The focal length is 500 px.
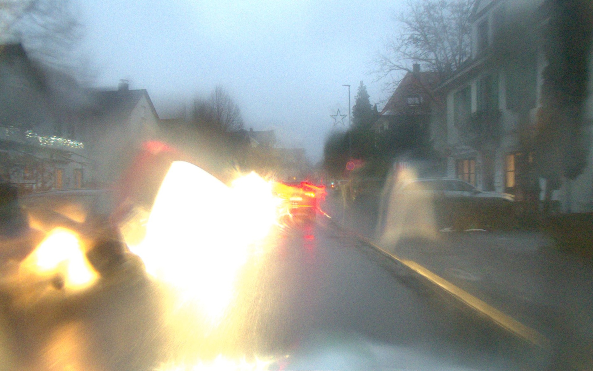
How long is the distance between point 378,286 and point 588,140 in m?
9.38

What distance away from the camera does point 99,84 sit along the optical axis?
13.1 meters

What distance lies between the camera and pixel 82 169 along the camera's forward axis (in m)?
37.0

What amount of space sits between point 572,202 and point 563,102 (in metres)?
3.99

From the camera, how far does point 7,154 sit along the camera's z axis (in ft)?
88.7

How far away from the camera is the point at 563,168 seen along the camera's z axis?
14.0 meters

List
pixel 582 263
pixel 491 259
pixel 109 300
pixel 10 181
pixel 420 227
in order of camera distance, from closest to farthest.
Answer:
pixel 109 300 < pixel 582 263 < pixel 491 259 < pixel 420 227 < pixel 10 181

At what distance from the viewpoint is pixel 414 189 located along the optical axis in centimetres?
1832

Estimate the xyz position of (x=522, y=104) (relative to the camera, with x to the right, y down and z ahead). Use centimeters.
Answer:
(712, -240, 1609)

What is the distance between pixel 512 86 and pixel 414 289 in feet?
48.5

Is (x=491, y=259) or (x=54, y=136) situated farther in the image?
(x=54, y=136)

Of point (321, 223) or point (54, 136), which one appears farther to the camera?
point (54, 136)

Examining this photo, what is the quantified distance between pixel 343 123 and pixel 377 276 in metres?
28.9

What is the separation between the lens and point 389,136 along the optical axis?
36375mm

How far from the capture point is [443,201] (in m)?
15.2

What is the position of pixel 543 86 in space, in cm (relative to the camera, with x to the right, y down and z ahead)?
(674, -255, 1391)

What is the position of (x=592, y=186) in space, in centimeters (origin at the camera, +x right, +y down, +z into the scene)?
(955, 14, 1635)

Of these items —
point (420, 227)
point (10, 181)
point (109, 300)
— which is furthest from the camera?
point (10, 181)

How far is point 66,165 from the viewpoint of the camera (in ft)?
113

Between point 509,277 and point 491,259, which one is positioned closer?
point 509,277

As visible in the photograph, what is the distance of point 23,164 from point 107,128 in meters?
27.4

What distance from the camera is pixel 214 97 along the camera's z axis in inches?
2330

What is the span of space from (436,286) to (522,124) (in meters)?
10.1
